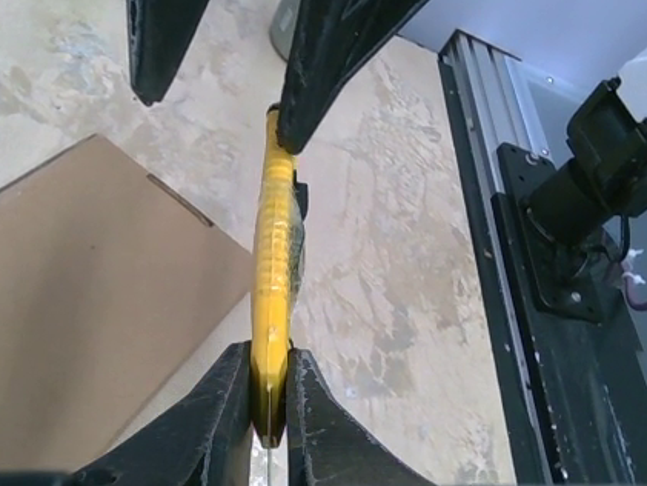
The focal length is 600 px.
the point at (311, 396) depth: 10.7 centimeters.
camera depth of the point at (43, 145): 37.7 centimeters.
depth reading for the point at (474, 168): 59.8 centimeters.
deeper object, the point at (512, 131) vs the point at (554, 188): The point at (512, 131).
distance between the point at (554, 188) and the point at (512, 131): 14.4 centimeters.
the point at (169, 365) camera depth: 29.5 centimeters.
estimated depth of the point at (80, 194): 32.7 centimeters.
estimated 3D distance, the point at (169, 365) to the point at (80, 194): 11.0 centimeters.
